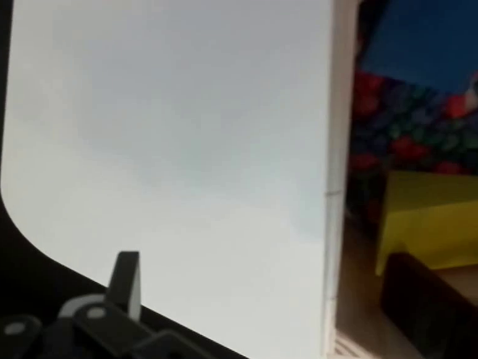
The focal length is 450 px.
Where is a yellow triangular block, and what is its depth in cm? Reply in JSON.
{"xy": [460, 220], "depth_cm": 15.1}
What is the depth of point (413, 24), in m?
0.13
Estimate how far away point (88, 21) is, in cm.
16.8
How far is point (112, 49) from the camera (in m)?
0.17
